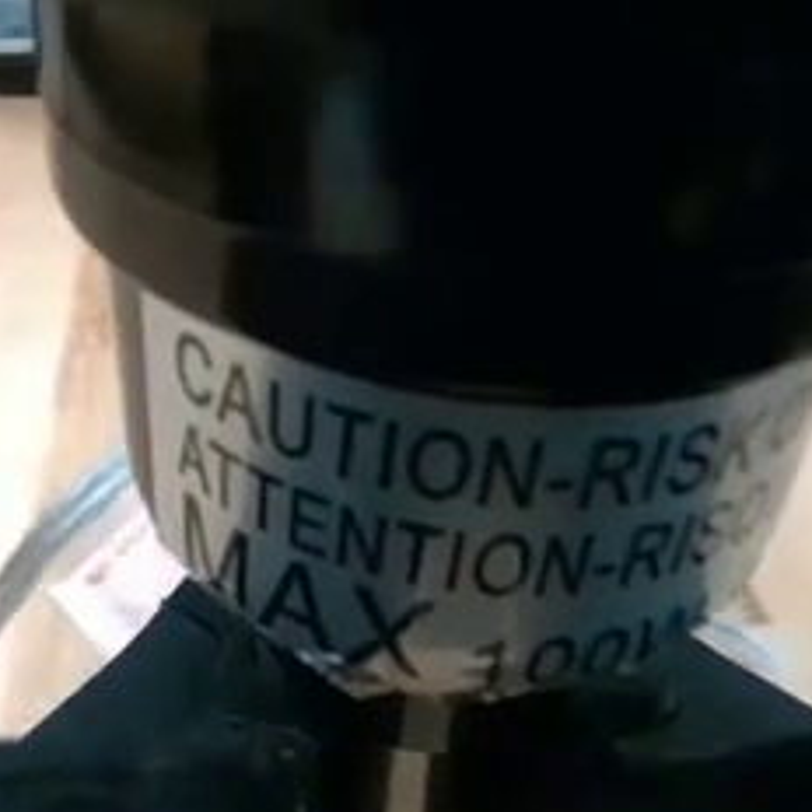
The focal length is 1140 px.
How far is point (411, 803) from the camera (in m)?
0.07
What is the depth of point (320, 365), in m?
0.06
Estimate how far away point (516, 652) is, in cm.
6.3
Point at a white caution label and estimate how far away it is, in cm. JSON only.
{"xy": [470, 547], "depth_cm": 5.9}
